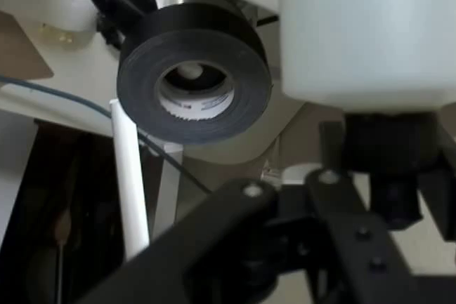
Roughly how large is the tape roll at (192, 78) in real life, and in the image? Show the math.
True size ≈ 14.5 cm
Edge pixels: (118, 74), (270, 74)
Size in the image = 270 - 118 = 152 px
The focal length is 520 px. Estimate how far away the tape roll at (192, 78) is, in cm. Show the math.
Depth = focal length · true size / size in the image = 520 · 14.5 / 152 = 49.6 cm
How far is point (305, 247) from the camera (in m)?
0.10
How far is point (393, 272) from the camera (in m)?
0.09
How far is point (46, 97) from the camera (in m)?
0.86
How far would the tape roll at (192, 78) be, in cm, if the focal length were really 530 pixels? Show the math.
Depth = focal length · true size / size in the image = 530 · 14.5 / 152 = 50.6 cm
